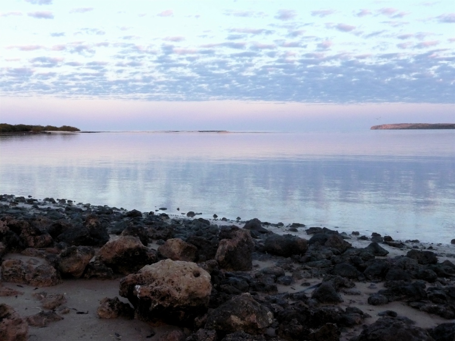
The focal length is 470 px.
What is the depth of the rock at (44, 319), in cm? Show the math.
Edge pixels: (29, 324), (56, 313)
Actual size ≈ 32.2 cm
Apparent size = √((56 − 29)² + (324 − 313)²) = 29 px
Depth = focal length × actual size / apparent size = 470 × 32.2 / 29 = 521.9 cm
